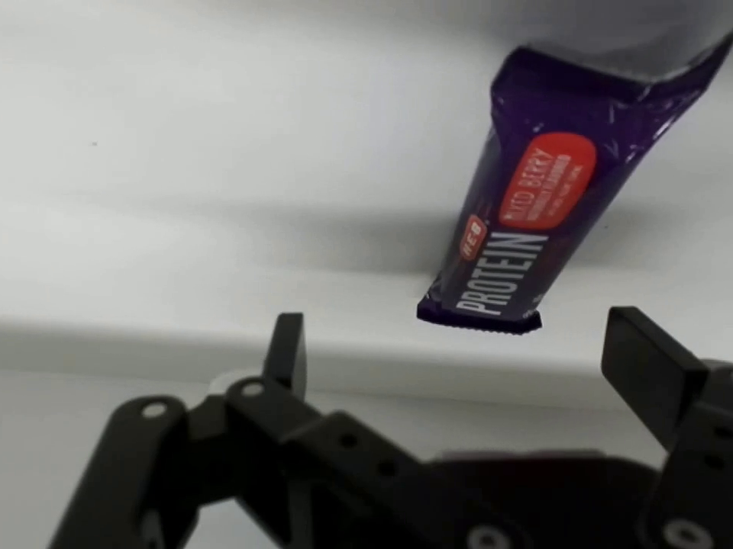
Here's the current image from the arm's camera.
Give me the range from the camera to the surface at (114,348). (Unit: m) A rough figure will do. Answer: The surface at (114,348) has a depth from the camera of 0.31 m.
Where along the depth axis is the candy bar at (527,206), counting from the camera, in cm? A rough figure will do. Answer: The candy bar at (527,206) is at a depth of 16 cm.
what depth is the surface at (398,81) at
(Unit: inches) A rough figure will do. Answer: The surface at (398,81) lies at roughly 6 in from the camera.
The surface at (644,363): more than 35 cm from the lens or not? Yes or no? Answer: no
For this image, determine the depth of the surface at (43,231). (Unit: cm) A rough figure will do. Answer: The surface at (43,231) sits 21 cm from the camera.
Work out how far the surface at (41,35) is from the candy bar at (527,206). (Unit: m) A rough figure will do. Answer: As the crow flies, the surface at (41,35) to the candy bar at (527,206) is 0.13 m.
